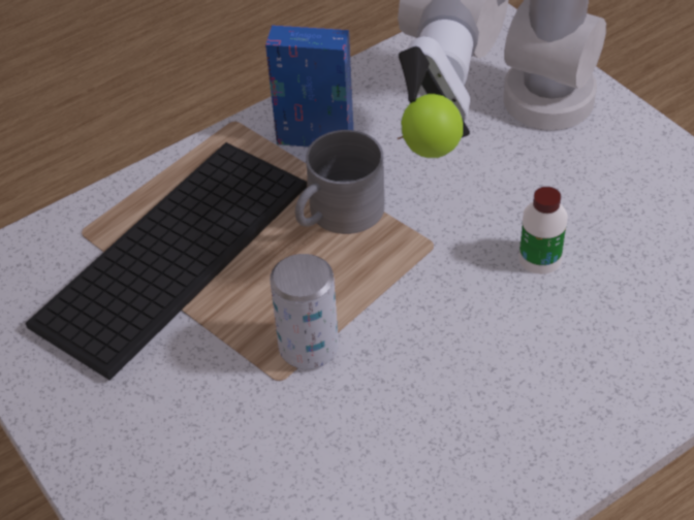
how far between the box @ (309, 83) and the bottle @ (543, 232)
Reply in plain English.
About 0.35 metres, straight-line.

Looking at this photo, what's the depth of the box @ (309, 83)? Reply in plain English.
I'd estimate 1.49 metres.

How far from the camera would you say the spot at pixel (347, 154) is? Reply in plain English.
1.49 metres or so.

